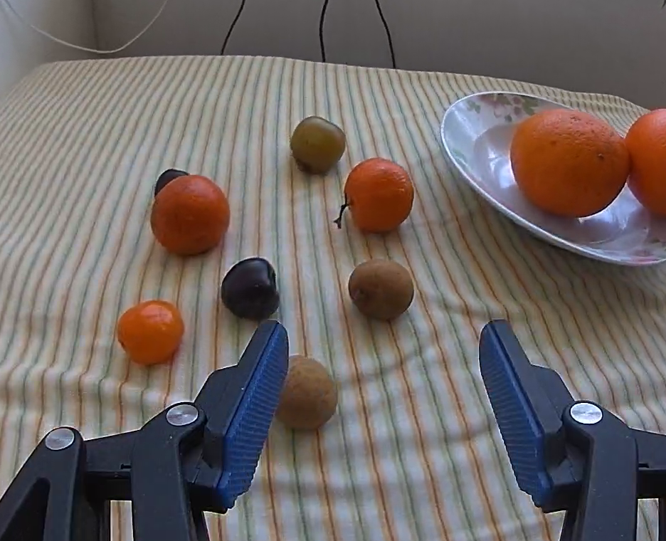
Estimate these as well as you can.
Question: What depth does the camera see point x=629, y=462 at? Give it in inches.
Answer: About 2.2 inches.

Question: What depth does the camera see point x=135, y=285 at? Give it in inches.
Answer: About 7.4 inches.

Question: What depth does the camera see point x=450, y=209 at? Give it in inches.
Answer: About 9.6 inches.

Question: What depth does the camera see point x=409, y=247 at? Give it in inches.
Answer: About 8.7 inches.

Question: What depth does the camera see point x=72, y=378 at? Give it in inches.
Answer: About 5.9 inches.

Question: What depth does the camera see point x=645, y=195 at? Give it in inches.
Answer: About 8.2 inches.

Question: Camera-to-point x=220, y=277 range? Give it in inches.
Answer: About 7.7 inches.

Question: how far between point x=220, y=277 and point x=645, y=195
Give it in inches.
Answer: About 9.5 inches.

